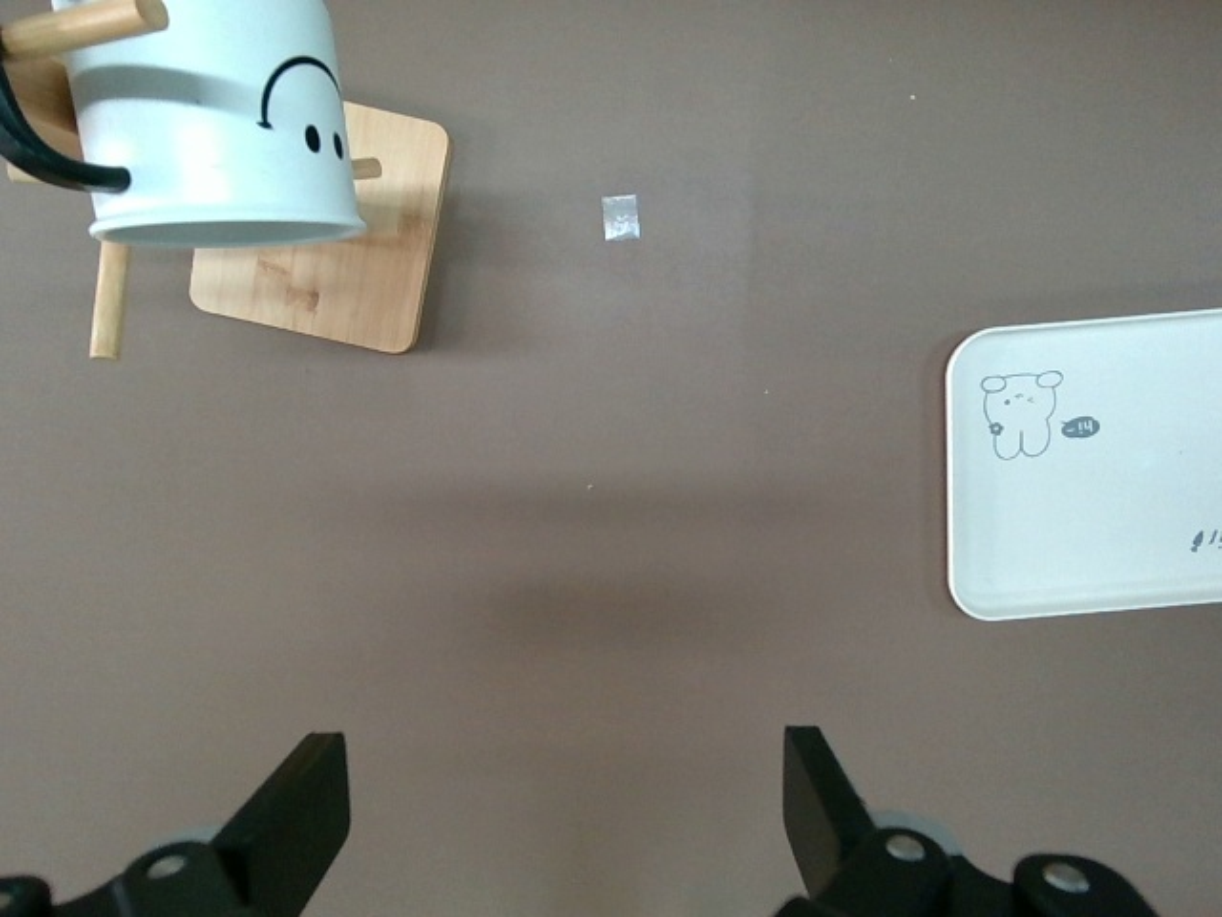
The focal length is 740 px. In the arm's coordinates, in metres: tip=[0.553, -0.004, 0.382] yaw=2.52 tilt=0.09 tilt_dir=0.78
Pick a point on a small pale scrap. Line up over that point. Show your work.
Small pale scrap: pixel (621, 220)
Where the gripper would land: (611, 456)
Offset right in the image ≈ 0.010 m
Offset up in the image ≈ 0.167 m
Image right, in the arm's axes = (cos(yaw), sin(yaw)) = (cos(2.52), sin(2.52)) = (-0.813, 0.582)
Image up, in the arm's axes = (-sin(yaw), cos(yaw)) = (-0.582, -0.813)
Move = offset right · image right + offset up · image up = 0.010 · (-0.813, 0.582) + 0.167 · (-0.582, -0.813) = (-0.105, -0.130) m
New position = tip + move = (0.553, -0.004) + (-0.105, -0.130) = (0.448, -0.134) m
Length of the move = √((-0.105)² + (-0.130)²) = 0.167 m
Lined up already (within 0.02 m)? 0.167 ≥ 0.02, so no
